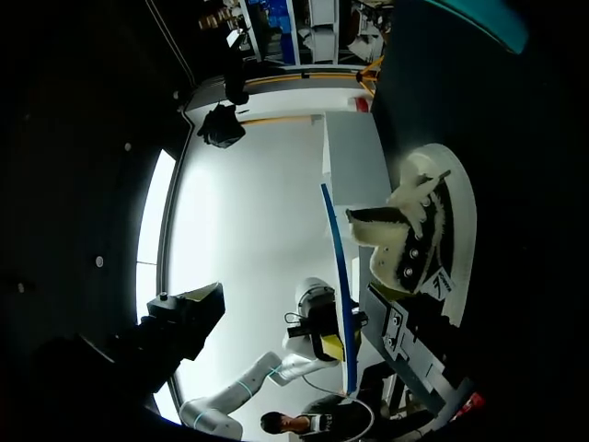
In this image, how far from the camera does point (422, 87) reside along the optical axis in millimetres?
201

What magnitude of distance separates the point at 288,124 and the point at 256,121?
2.341 ft

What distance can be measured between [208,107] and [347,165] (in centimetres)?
245.6

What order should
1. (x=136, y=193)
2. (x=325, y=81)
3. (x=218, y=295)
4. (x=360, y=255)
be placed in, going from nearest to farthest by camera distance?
(x=218, y=295)
(x=360, y=255)
(x=136, y=193)
(x=325, y=81)

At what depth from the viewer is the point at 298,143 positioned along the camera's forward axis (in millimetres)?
1944

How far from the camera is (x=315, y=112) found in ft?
7.217

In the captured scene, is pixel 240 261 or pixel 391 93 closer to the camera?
pixel 391 93

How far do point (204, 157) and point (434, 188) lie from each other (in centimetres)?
238.0

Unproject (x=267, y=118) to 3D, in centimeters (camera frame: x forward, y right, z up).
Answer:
(140.6, -23.6, 81.4)

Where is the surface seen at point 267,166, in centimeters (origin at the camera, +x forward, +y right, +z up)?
(190.6, -29.7, 53.8)

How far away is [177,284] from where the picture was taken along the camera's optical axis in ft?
5.424

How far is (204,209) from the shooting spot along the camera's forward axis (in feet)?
6.091

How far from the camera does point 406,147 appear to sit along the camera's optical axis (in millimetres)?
309

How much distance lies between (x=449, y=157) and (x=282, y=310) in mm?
1631

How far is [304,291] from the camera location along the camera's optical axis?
0.399 metres

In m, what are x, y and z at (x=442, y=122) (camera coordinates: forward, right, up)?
(0.183, 0.196, 0.130)

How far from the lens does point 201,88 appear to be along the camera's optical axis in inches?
85.84

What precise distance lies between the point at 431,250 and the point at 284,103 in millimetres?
2377

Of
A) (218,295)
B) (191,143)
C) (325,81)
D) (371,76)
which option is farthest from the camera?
(191,143)

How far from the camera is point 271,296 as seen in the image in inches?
61.59

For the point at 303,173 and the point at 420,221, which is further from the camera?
the point at 303,173

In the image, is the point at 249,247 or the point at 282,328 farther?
the point at 249,247

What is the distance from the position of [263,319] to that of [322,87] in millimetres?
2455
